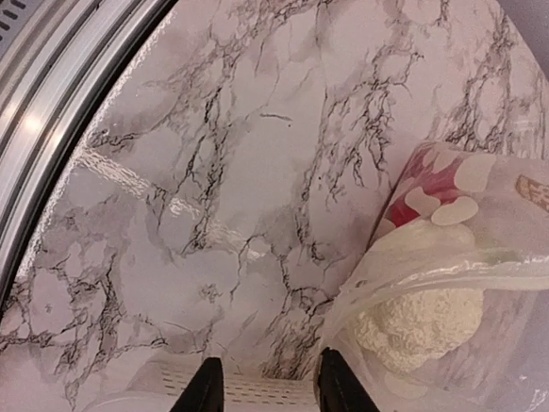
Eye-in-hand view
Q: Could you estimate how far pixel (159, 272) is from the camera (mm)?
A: 233
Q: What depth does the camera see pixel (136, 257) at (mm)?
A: 226
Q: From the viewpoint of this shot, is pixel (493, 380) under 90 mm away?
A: no
